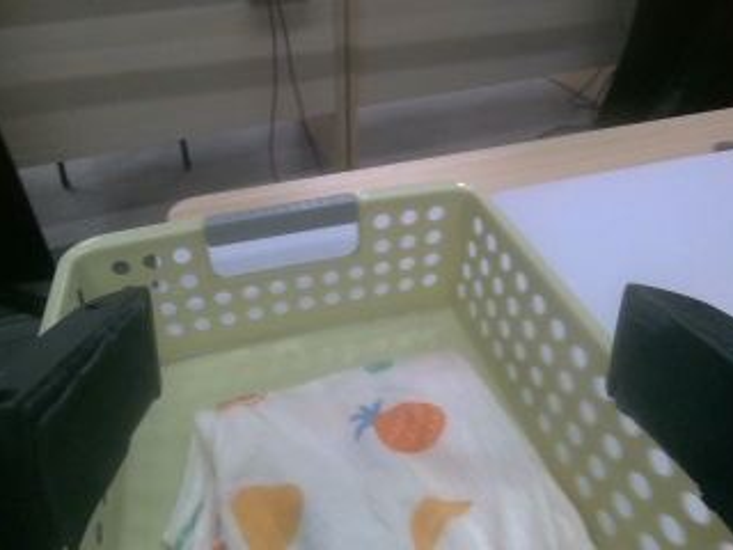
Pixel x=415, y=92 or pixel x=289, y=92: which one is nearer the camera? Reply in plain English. Checking pixel x=415, y=92 against pixel x=289, y=92, the one with less depth is pixel x=289, y=92.
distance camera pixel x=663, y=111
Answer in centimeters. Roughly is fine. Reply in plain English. As far as I can tell, pixel x=663, y=111 is 146 cm from the camera.
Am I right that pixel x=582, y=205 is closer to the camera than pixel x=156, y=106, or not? yes
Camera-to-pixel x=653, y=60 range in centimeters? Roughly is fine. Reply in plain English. In this image, the depth of pixel x=653, y=60 is roughly 145 cm.
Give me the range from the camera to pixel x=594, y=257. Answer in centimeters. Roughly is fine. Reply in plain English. Pixel x=594, y=257 is at a depth of 35 cm.
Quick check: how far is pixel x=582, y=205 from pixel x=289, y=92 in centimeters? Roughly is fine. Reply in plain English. A string stretched from pixel x=582, y=205 to pixel x=289, y=92 would measure 111 cm.
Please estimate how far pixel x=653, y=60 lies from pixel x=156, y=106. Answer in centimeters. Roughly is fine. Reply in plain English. The actual distance between pixel x=653, y=60 and pixel x=156, y=106 is close to 137 cm.
